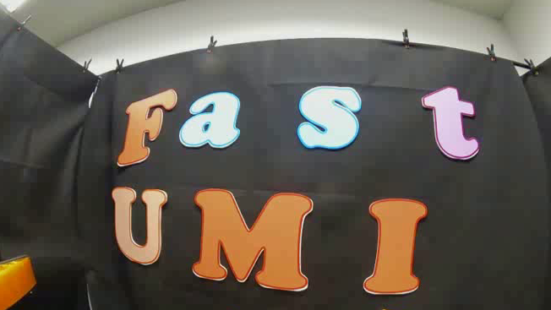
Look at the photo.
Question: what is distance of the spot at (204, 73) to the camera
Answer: About 98.5 cm from the camera.

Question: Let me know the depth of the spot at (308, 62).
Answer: Looks like 91.2 cm.

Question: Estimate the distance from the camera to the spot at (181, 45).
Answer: Its depth is about 109.5 cm.

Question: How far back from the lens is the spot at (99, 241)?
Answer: It's 85.1 cm away.

